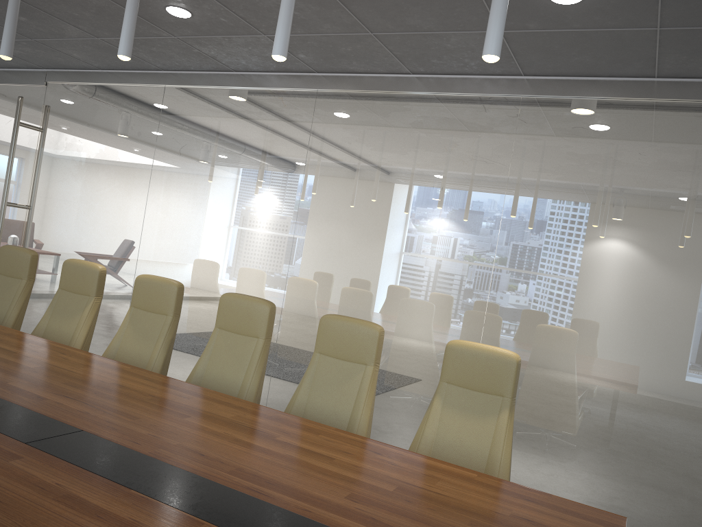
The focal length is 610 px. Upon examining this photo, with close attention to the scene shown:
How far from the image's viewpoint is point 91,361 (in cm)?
369

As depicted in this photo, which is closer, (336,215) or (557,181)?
(557,181)

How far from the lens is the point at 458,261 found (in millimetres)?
5277

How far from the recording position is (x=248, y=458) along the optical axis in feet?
8.16

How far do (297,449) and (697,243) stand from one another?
3467 mm

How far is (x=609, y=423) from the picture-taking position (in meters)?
4.68

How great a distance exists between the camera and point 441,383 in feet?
11.6

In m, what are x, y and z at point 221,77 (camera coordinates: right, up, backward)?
(-1.39, 1.98, -6.50)

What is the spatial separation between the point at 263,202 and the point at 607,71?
3354mm

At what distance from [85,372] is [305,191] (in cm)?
309

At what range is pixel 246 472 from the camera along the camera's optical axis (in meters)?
2.33

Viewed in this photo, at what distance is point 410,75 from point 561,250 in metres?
2.08

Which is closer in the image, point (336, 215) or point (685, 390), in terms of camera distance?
point (685, 390)

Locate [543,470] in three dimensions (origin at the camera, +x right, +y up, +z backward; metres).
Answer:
(1.54, -1.65, -4.86)

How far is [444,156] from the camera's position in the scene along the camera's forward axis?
5.39m

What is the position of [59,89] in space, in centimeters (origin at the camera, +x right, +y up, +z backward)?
(-366, 218, -764)

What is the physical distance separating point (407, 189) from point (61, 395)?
3.48 metres

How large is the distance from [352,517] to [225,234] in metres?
4.65

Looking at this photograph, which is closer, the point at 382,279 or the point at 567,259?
the point at 567,259

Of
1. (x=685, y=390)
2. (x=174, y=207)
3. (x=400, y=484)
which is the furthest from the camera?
(x=174, y=207)

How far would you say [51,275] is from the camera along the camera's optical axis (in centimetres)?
750

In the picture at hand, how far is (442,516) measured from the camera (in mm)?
2217

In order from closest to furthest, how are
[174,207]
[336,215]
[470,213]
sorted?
1. [470,213]
2. [336,215]
3. [174,207]
